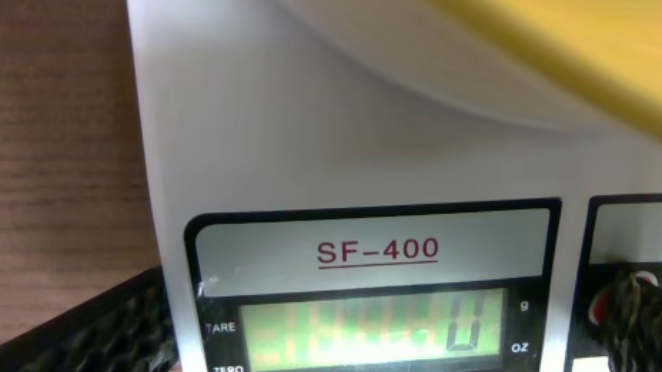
What left/right and up/down correction puts the display at [428, 325] dead ahead of the jaws?
Right by 0.006m; down by 0.001m
Measure the sideways offset of the scale at [380, 224] from the jaws.
Left by 0.003m
In the camera on the hand, the scale at [380, 224] is how much up or down from the gripper center line?
Up by 0.022m
